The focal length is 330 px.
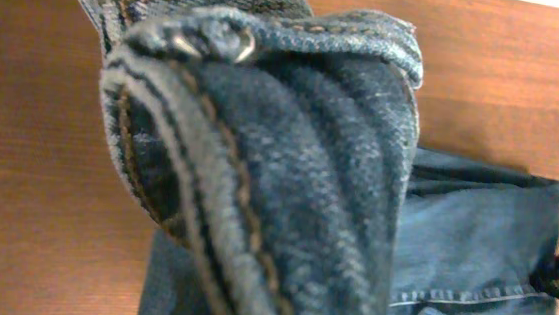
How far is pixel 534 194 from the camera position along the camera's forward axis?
359 millimetres

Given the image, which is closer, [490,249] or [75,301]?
[75,301]

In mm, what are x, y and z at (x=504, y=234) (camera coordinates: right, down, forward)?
(250, 86, 349)

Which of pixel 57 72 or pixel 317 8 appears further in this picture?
pixel 317 8

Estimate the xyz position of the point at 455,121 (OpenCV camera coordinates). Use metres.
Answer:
(0.210, -0.043, 0.377)

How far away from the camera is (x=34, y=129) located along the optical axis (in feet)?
0.93

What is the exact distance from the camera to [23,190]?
0.915ft

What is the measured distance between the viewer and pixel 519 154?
15.48 inches

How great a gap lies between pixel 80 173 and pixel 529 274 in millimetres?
477

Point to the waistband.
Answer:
[260, 42]

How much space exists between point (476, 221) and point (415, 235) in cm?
7.8

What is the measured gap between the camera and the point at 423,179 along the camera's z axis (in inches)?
13.07

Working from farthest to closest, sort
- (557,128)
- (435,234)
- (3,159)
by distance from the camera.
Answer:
(557,128)
(435,234)
(3,159)

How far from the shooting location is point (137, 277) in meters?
0.29

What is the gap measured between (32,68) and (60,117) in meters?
0.05

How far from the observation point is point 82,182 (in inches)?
11.36

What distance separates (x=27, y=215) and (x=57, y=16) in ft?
0.58

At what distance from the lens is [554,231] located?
0.36m
